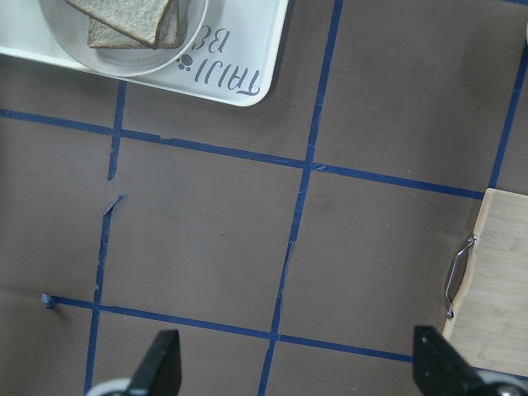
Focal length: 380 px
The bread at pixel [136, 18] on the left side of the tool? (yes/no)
yes
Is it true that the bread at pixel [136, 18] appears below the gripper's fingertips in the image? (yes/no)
no
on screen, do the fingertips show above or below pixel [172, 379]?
above
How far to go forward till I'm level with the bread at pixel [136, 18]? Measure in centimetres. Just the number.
28.1
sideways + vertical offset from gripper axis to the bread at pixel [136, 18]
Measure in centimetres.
left 15.5, up 23.1
